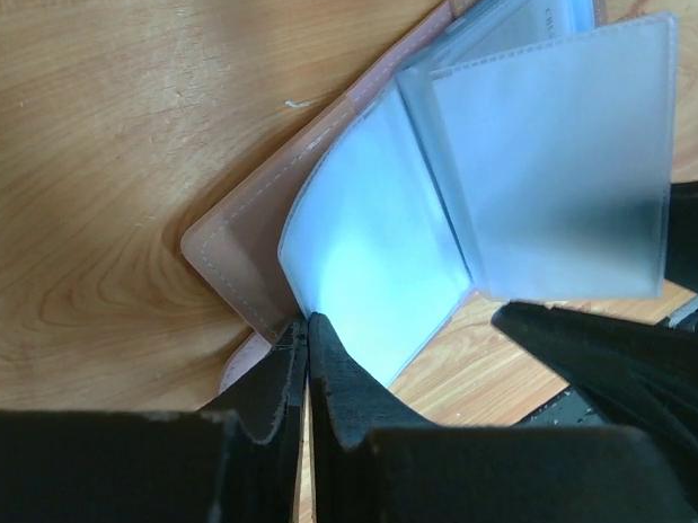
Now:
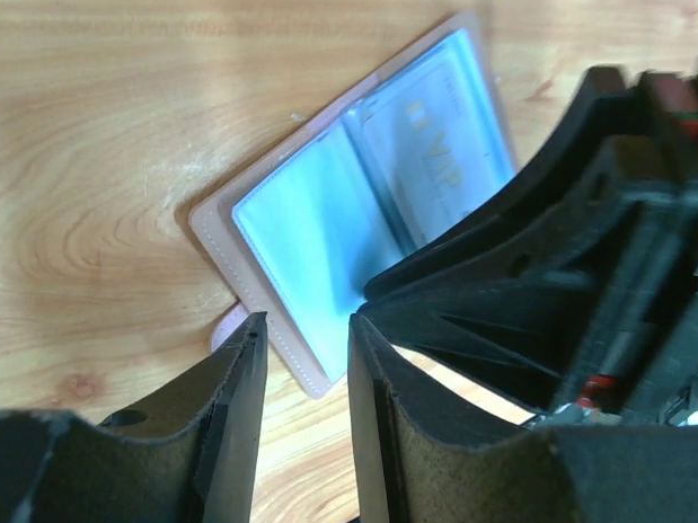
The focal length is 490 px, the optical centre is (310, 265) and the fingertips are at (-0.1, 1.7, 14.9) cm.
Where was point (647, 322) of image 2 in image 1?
out of view
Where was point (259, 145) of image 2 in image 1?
[260, 141]
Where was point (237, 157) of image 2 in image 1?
[232, 161]
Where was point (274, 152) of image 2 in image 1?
[299, 140]
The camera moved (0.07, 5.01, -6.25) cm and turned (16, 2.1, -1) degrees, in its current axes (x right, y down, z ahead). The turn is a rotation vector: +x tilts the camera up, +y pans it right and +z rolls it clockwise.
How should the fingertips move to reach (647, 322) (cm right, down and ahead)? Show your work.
Same point in image 1: out of view, so can't triangulate
Depth by eye ~ 13.3 cm
Right of the camera ~ 9.3 cm
Down from the camera ~ 1.6 cm
From the fingertips = (right, down, depth) - fingertips = (9.3, 1.6, 13.3) - (-0.1, 1.7, 14.9) = (9.4, -0.1, -1.6) cm
Would closing now pinch that exact spot? no
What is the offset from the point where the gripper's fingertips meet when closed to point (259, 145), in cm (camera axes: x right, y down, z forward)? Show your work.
Same point in image 1: (260, 141)
Lens distortion: small
Without the rotation = (260, 141) rotated by (-16, -2.1, 1) degrees = (244, 279)
Shift in y = 279 - 145 = 134 px
Pixels from centre = 279 - 265 = 14 px
Depth = (focal length * move down - pixels from centre * move ahead) / shift = (490 * 5.01 - 14 * (-6.25)) / 134 = (2454.9 - (-87.5)) / 134 = 2542.4 / 134 = 19.0 cm
Right of the camera = (x - centre x) * depth / focal length = (259 - 310) * 19.0 / 490 = -2.0 cm
Down from the camera = (y - centre y) * depth / focal length = (145 - 265) * 19.0 / 490 = -4.7 cm
From the fingertips = (right, down, depth) - fingertips = (-2.0, -4.7, 19.0) - (-0.1, 1.7, 14.9) = (-1.9, -6.4, 4.1) cm
Would closing now pinch that exact spot? no
